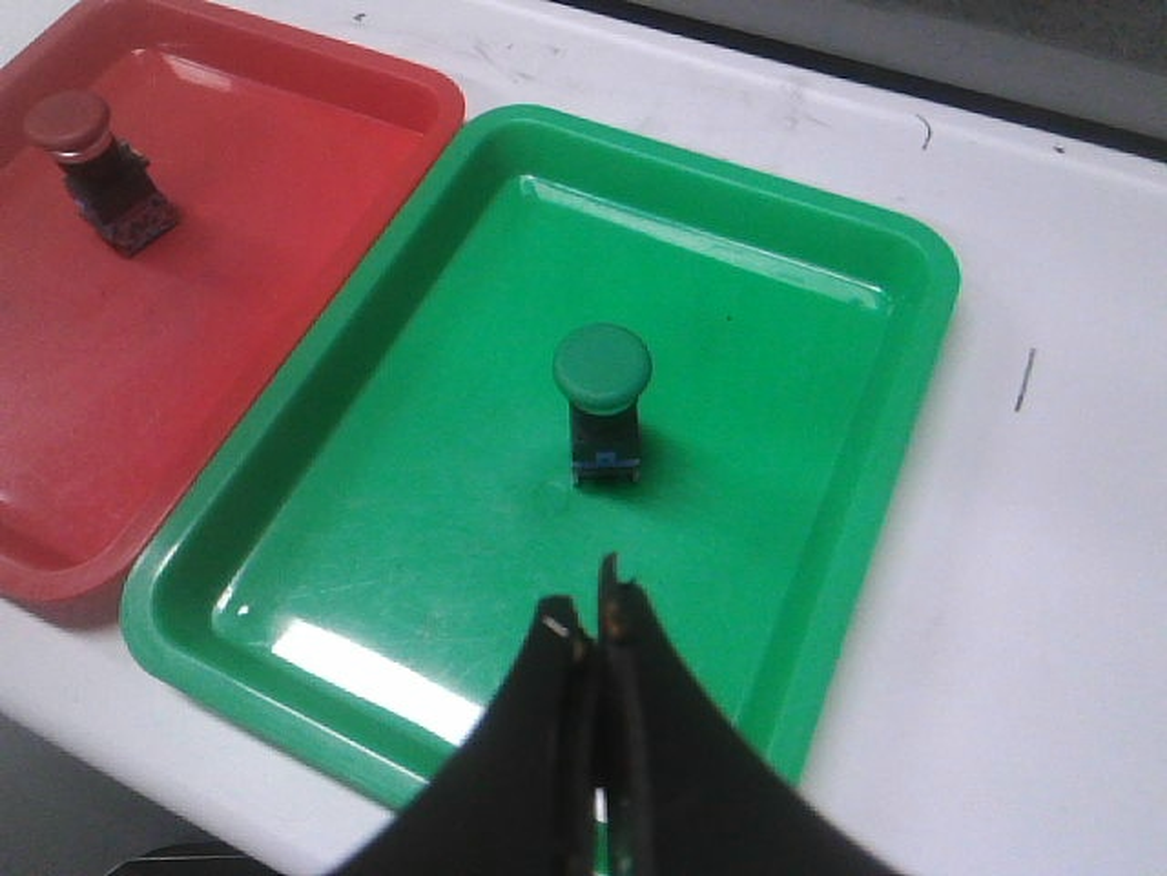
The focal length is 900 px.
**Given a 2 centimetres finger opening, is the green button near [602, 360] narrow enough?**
Nope

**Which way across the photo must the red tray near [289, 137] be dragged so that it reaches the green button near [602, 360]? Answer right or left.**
right

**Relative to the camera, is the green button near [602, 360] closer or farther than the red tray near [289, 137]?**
closer

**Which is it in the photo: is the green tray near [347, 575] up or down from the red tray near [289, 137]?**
down

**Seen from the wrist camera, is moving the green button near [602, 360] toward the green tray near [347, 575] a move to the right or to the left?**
left

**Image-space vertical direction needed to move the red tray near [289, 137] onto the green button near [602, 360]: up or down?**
down

